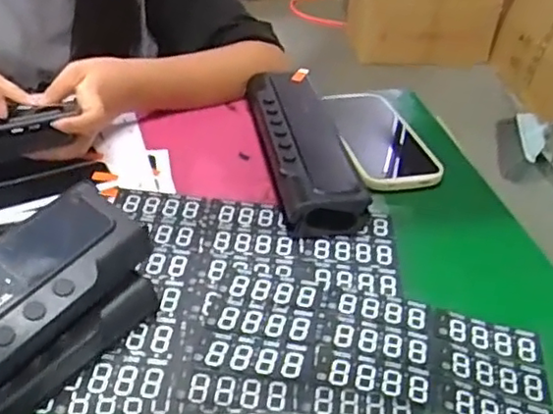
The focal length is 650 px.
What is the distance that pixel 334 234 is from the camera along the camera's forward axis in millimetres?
539

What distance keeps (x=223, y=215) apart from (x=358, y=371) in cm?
19.0

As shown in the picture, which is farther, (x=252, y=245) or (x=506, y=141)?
(x=506, y=141)

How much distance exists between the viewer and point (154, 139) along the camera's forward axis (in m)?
0.64

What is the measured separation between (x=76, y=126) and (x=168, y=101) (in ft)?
0.47

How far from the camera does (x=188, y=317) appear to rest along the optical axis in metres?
0.46

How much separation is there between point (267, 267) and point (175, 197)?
0.11 metres

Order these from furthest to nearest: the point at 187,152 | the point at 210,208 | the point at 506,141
1. the point at 506,141
2. the point at 187,152
3. the point at 210,208

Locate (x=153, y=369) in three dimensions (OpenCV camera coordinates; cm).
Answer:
(-8.1, 10.7, 42.7)

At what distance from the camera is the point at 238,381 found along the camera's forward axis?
0.43m

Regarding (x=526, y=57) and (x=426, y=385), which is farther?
(x=526, y=57)

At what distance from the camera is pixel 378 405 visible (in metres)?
0.42

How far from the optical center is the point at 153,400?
1.347ft

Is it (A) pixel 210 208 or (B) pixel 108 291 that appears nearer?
(B) pixel 108 291

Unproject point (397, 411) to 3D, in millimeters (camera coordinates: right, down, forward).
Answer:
(78, 132, 421)

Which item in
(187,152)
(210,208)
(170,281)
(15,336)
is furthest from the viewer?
(187,152)

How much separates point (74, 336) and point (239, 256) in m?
0.15

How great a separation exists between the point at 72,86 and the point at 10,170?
0.10 m

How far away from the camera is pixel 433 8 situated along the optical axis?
2.38m

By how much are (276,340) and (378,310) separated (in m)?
0.08

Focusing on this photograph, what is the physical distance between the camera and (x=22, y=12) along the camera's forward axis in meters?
0.71

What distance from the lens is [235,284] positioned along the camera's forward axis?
48.7cm

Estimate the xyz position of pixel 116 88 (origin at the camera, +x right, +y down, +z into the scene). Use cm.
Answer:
(-14.8, -11.0, 60.0)
